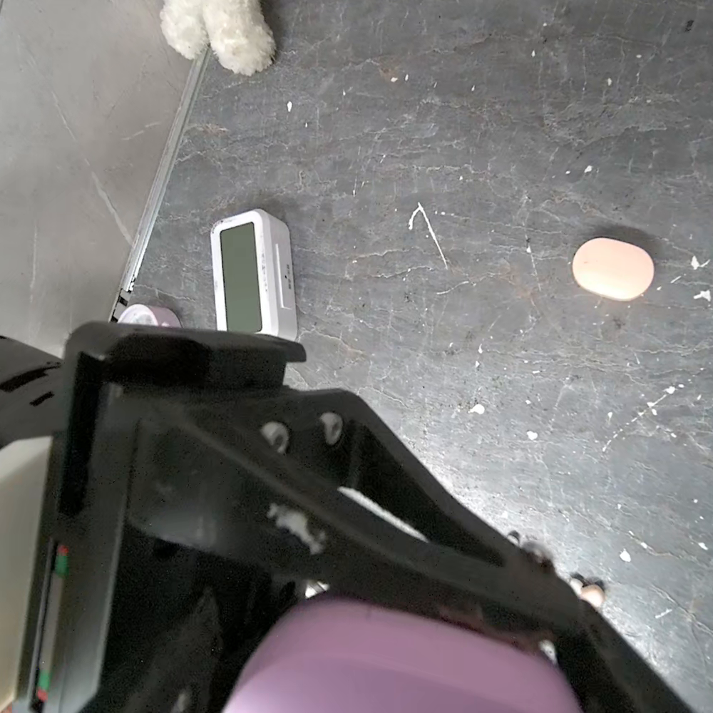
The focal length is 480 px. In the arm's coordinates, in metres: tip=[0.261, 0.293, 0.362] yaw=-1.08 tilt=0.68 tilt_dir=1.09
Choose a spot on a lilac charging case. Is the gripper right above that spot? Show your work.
Lilac charging case: pixel (400, 688)
Where the gripper would land: (382, 621)
Gap right in the picture ≈ 0.013 m
Gap up in the picture ≈ 0.003 m
Picture right, in the arm's axes = (cos(yaw), sin(yaw)) = (cos(-1.08), sin(-1.08)) = (0.471, -0.882)
Picture up, in the arm's axes = (-sin(yaw), cos(yaw)) = (0.882, 0.471)
Move = gap right × picture right + gap up × picture up = 0.013 × (0.471, -0.882) + 0.003 × (0.882, 0.471) = (0.009, -0.010) m
New position = tip + move = (0.261, 0.293) + (0.009, -0.010) = (0.270, 0.283) m
Length of the move = √(0.009² + (-0.010)²) = 0.013 m
Lined up (within 0.02 m)? 0.013 < 0.02, so yes
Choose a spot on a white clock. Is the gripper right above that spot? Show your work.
White clock: pixel (252, 272)
Where the gripper would land: (382, 621)
Gap right in the picture ≈ -0.289 m
Gap up in the picture ≈ 0.155 m
Picture right, in the arm's axes = (cos(yaw), sin(yaw)) = (cos(-1.08), sin(-1.08)) = (0.471, -0.882)
Picture up, in the arm's axes = (-sin(yaw), cos(yaw)) = (0.882, 0.471)
Move = gap right × picture right + gap up × picture up = -0.289 × (0.471, -0.882) + 0.155 × (0.882, 0.471) = (0.001, 0.328) m
New position = tip + move = (0.261, 0.293) + (0.001, 0.328) = (0.262, 0.621) m
Length of the move = √(0.001² + 0.328²) = 0.328 m
Lined up (within 0.02 m)? 0.328 ≥ 0.02, so no
